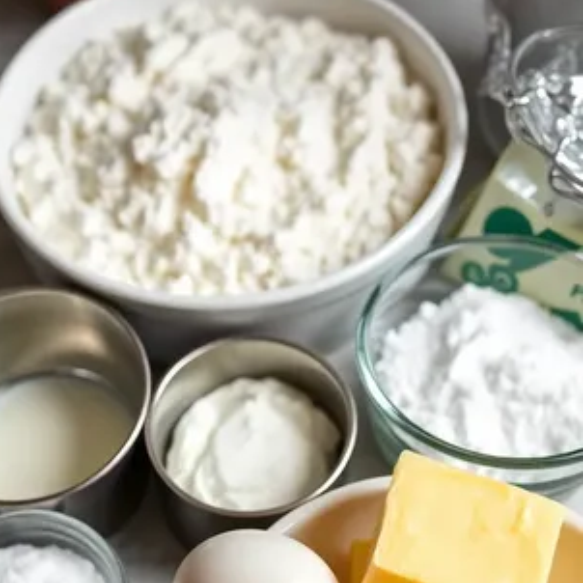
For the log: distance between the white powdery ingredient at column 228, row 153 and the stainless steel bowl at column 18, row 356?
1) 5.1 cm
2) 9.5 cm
2
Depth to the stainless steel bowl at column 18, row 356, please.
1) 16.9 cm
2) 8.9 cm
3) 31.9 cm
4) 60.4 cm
4
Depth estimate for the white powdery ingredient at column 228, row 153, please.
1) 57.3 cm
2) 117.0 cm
1
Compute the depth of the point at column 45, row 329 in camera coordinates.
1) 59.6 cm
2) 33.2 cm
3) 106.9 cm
1
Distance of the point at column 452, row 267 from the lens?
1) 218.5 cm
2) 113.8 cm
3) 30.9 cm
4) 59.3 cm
4
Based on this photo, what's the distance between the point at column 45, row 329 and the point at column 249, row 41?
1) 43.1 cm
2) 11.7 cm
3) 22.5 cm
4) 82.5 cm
2
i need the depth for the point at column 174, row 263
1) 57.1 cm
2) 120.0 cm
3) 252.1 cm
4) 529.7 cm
1
